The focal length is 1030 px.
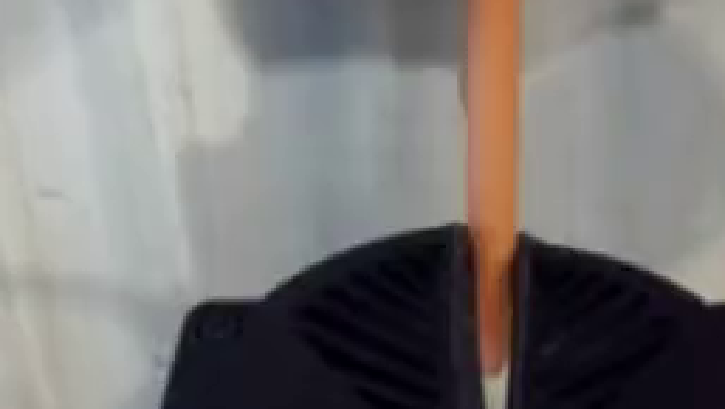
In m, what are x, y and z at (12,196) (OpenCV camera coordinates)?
(-0.081, -0.002, 0.253)

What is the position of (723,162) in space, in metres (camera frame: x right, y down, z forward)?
(0.092, -0.011, 0.255)

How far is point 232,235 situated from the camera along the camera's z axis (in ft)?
0.856

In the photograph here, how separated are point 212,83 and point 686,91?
4.44 inches

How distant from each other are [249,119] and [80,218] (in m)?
0.049

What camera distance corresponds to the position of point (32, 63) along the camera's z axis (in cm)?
23.7

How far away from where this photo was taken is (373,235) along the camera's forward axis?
263 mm

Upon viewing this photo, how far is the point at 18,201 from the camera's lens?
0.254 meters

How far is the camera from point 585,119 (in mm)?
248

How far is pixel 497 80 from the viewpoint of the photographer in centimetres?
17.3

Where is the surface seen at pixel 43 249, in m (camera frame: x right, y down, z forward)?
(-0.076, 0.011, 0.261)

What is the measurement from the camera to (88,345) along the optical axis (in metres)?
0.276

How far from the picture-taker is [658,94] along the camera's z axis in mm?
245

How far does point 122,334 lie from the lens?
275mm

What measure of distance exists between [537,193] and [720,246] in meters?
0.055

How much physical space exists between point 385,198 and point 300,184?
21 mm
